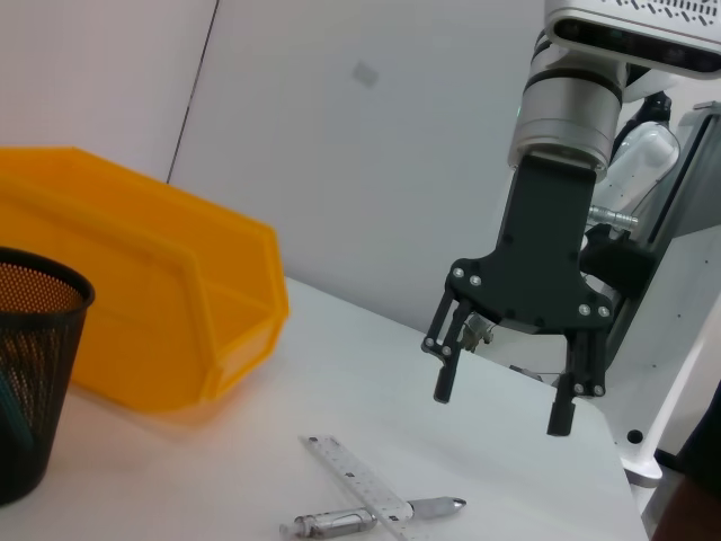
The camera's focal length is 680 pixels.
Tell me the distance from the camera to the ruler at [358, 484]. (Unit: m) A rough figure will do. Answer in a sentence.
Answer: The scene depth at the ruler at [358, 484] is 0.46 m.
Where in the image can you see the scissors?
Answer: I'd need a view that shows the scissors, and this one doesn't.
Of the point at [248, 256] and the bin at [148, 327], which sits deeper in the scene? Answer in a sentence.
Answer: Depth comparison of the point at [248, 256] and the bin at [148, 327]: the farther is the point at [248, 256].
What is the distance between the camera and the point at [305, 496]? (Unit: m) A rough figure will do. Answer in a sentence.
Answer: In camera coordinates, the point at [305, 496] has a depth of 0.43 m.
